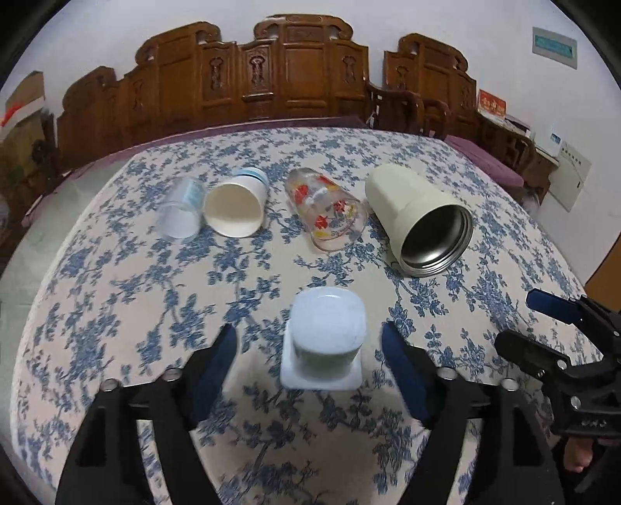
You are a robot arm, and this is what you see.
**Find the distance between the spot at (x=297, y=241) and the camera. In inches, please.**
About 10.7 inches

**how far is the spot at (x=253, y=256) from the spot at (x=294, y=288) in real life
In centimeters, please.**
About 6.1 centimeters

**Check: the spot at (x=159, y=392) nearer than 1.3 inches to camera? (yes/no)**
No

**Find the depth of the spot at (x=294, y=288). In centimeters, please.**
About 22.8 centimeters

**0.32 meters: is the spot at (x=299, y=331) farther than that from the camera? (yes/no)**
No

